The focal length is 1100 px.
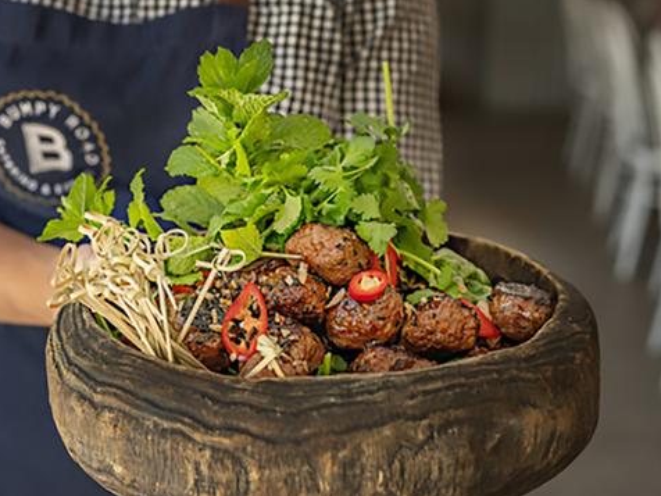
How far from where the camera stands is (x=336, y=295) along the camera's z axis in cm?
63

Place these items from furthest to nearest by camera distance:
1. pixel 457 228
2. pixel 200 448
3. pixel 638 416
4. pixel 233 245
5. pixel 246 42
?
pixel 457 228
pixel 638 416
pixel 246 42
pixel 233 245
pixel 200 448

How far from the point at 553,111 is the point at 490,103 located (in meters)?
0.43

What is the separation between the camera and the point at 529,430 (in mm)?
542

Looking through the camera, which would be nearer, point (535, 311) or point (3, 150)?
point (535, 311)

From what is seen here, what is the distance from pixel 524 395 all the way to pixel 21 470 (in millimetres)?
770

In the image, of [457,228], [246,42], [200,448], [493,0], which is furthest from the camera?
[493,0]

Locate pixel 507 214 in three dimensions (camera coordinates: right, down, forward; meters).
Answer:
(0.83, -0.16, 5.13)

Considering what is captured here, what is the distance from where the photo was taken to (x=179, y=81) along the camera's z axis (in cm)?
110

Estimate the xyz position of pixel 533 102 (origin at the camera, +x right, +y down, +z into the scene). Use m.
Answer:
(1.42, -1.02, 7.63)

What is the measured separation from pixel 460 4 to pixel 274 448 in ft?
24.6

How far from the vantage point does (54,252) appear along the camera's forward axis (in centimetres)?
102

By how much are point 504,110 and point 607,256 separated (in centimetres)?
321

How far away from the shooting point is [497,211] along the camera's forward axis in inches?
204

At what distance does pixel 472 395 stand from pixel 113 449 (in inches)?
7.0

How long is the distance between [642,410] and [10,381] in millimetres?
2352

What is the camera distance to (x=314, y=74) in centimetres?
107

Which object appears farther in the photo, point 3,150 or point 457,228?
point 457,228

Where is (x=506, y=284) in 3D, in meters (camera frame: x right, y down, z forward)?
(0.11, 0.02, 0.67)

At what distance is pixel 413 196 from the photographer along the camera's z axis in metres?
0.68

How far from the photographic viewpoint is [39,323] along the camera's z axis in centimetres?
105

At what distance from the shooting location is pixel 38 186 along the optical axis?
1.12m

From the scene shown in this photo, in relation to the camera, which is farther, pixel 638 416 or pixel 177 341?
pixel 638 416
